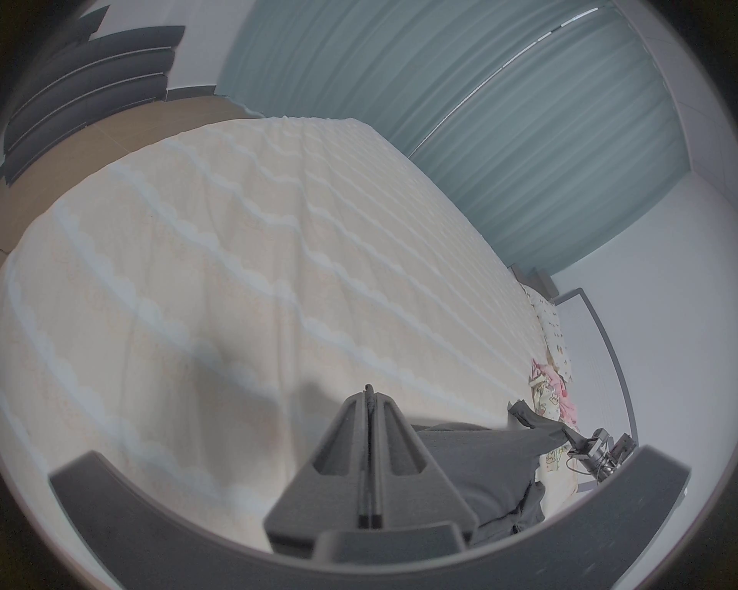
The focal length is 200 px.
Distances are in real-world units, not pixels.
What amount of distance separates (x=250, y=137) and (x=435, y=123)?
126.7 centimetres

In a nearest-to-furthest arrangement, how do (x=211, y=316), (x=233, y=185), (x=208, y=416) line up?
1. (x=208, y=416)
2. (x=211, y=316)
3. (x=233, y=185)

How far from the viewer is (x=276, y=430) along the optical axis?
4.56 inches

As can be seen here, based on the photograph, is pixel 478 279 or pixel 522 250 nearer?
pixel 478 279

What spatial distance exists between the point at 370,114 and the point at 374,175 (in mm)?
1032

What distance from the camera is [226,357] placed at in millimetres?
120

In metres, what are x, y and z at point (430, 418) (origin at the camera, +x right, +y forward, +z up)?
(0.072, 0.203, -0.142)

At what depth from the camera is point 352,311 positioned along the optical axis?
21.2 cm

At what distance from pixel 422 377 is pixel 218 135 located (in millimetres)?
437

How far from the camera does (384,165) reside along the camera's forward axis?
585 millimetres

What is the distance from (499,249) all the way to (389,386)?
5.872ft

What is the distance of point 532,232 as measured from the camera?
1318mm

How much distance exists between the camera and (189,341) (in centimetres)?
10.7

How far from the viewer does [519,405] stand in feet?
1.059

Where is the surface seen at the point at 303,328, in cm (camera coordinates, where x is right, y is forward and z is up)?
(-5.6, 16.9, -3.0)

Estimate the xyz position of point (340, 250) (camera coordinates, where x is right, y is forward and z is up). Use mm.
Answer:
(-35, 249, 56)

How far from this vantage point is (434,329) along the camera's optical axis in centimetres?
28.9

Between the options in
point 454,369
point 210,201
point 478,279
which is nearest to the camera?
point 210,201

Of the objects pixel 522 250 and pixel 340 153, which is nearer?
pixel 340 153

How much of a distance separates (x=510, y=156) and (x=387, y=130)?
2.744ft

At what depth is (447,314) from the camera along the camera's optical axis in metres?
0.333

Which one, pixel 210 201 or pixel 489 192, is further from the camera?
pixel 489 192

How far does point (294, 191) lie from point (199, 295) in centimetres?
18.9
